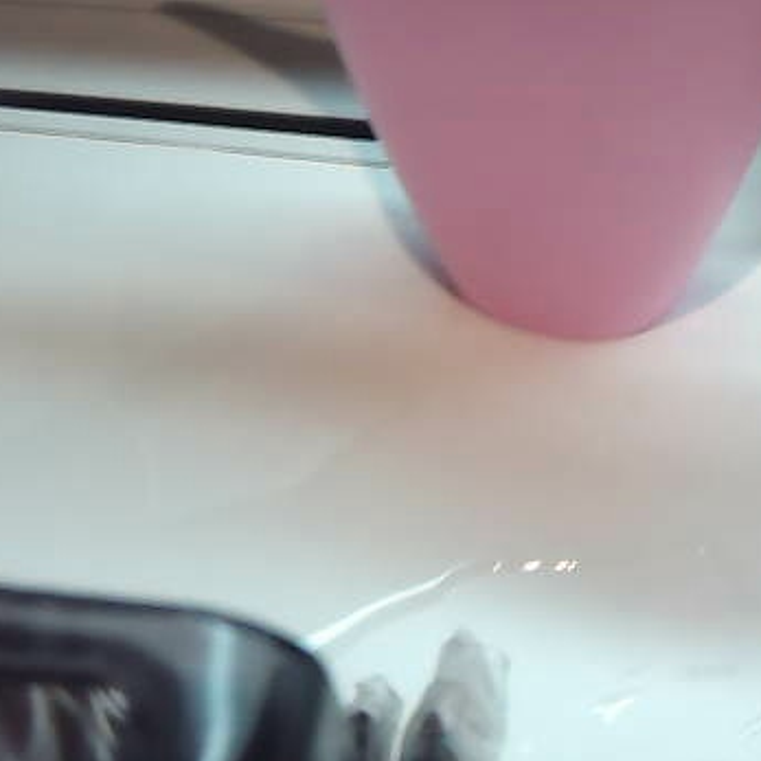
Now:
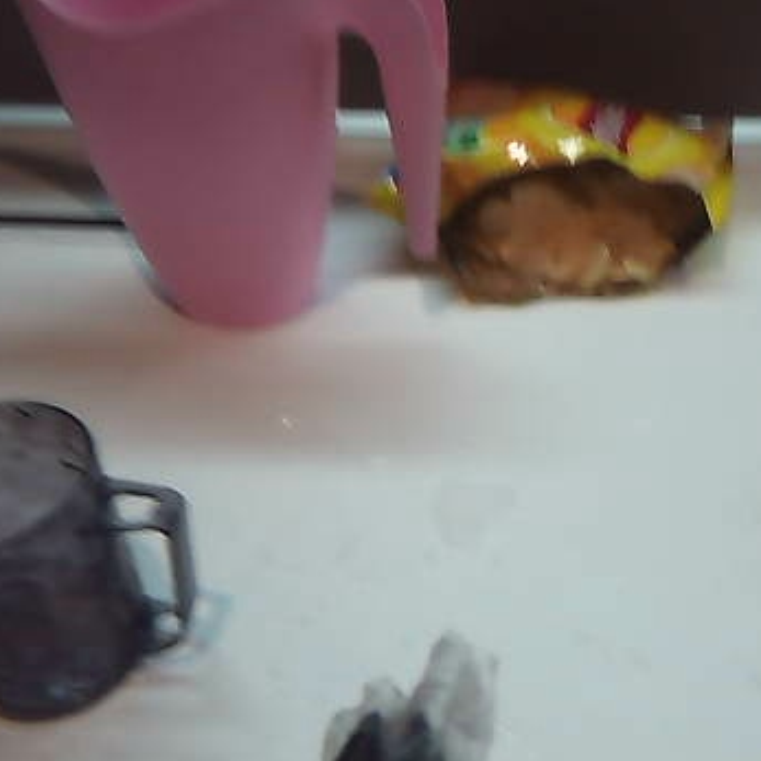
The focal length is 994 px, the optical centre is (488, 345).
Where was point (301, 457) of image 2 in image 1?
[726, 653]
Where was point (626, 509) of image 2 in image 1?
out of view
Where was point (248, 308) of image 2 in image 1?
[592, 310]
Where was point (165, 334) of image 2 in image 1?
[439, 340]
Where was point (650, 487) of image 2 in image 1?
out of view
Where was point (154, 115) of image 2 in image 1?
out of view
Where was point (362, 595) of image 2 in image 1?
out of view
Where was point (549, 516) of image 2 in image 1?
out of view
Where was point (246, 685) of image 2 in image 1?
out of view
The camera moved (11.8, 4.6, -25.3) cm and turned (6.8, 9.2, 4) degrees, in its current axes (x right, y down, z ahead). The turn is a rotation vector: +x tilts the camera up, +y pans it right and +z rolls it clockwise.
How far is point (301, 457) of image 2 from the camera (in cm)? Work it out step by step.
Same point in image 1: (726, 653)
Lens distortion: small
Corrected for the turn = (726, 653) rotated by (-6.8, -9.2, -4) degrees = (594, 765)
Disparity in y = 765 - 457 = 308 px
Pixels from centre = 765 - 345 = 420 px
Depth = (focal length · move down - pixels from centre · move ahead) / disparity = (994 · 4.6 - 420 · (-25.3)) / 308 = (4572.4 - (-10626)) / 308 = 15198.4 / 308 = 49.3 cm
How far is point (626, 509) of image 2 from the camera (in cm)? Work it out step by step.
Same point in image 1: out of view, so can't triangulate
Estimated depth ≈ 46.5 cm
